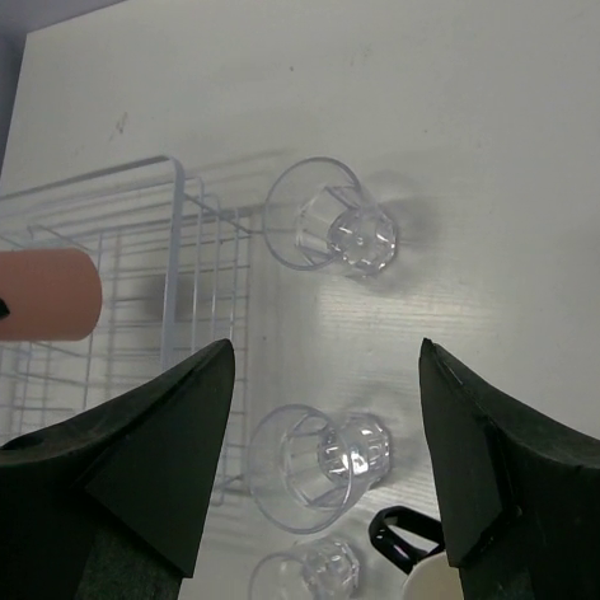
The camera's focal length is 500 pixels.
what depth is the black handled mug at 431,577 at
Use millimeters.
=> 272
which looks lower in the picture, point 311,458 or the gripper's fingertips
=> point 311,458
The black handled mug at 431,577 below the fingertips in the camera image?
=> yes
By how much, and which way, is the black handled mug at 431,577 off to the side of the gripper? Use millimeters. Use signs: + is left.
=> -55
